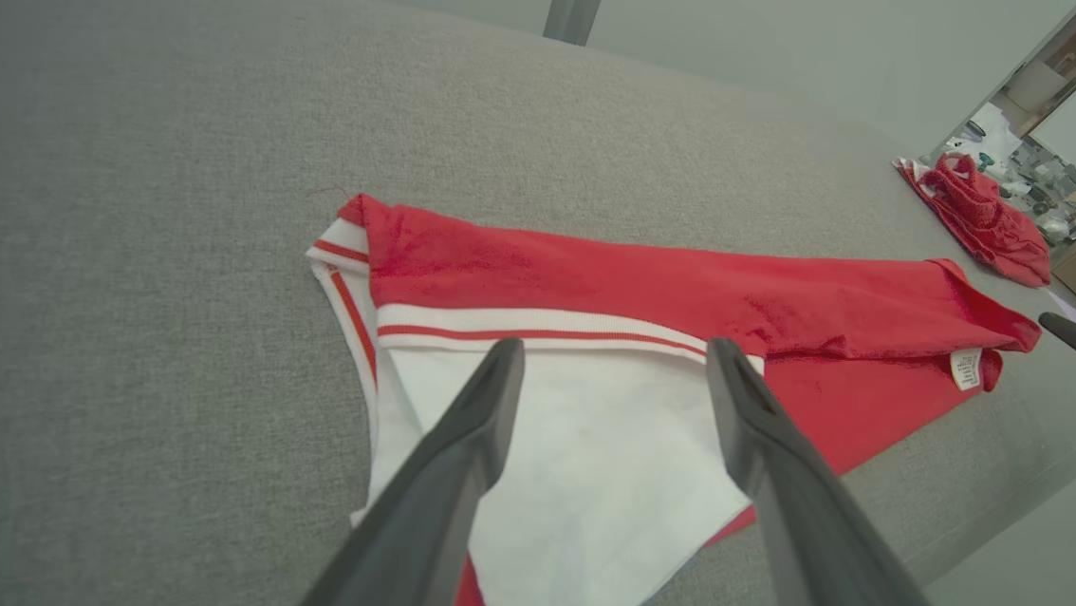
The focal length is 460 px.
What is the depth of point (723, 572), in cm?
19.7
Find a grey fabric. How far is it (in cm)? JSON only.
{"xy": [195, 117], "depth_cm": 20.7}
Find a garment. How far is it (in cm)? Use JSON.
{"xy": [996, 234], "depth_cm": 45.8}
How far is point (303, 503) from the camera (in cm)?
14.6
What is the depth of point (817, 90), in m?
0.899
